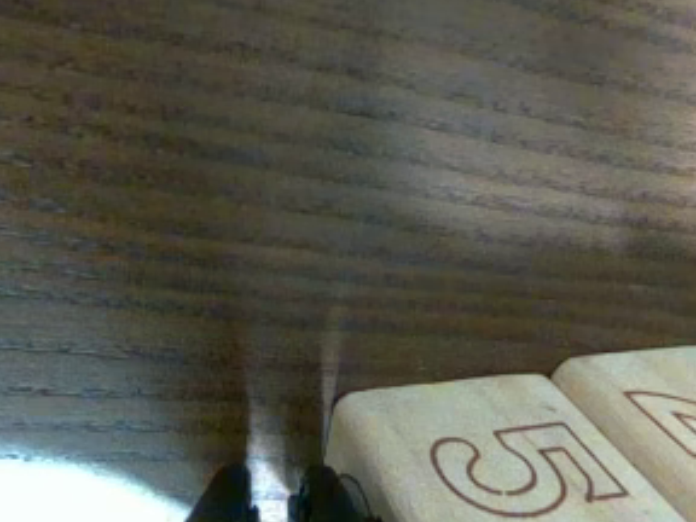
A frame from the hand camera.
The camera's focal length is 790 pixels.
Q1. Along the viewing direction, how far away is the spot at pixel x=262, y=470?
(a) 31.0cm (b) 14.3cm (c) 21.1cm (d) 9.7cm
A1. (d)

Q2. Give the depth of the spot at pixel x=56, y=148 relative to the camera.
(a) 6.9cm (b) 10.5cm
A2. (a)

Q3. Which one is farther, camera-wise: the spot at pixel x=675, y=479 or the spot at pixel x=158, y=64?
(a) the spot at pixel x=158, y=64 (b) the spot at pixel x=675, y=479
A3. (b)

Q4. How far off is the spot at pixel x=598, y=421 from whoever took this picture?
(a) 10.0cm (b) 5.9cm
A4. (a)

Q5. Please tell me the depth of the spot at pixel x=80, y=419 as seen from the camera.
(a) 8.4cm (b) 4.2cm
A5. (a)

Q6. What is the distance between the camera and the spot at pixel x=73, y=242?
(a) 17.6cm (b) 7.4cm (c) 11.4cm
A6. (b)

